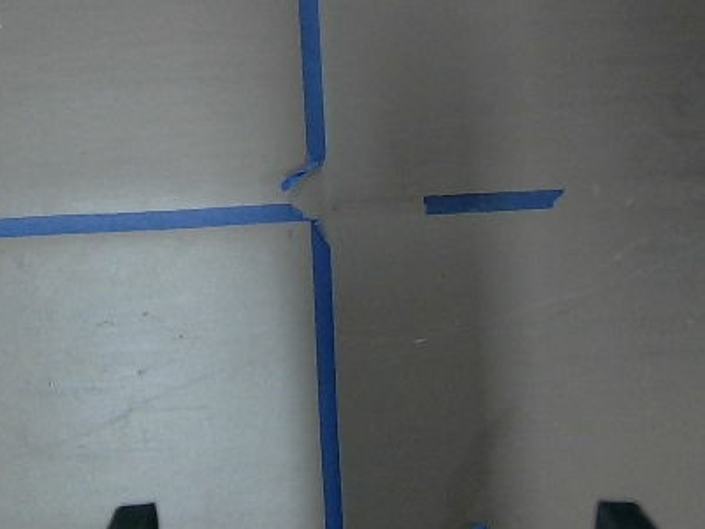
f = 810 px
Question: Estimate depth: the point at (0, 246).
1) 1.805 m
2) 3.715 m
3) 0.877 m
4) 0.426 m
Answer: 4)

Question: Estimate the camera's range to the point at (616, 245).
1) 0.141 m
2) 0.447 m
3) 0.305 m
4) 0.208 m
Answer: 2)

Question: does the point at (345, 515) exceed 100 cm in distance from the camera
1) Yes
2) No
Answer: 2)

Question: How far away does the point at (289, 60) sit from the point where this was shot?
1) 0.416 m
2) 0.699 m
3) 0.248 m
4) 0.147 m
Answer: 1)

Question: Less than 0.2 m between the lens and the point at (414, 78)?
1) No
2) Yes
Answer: 1)

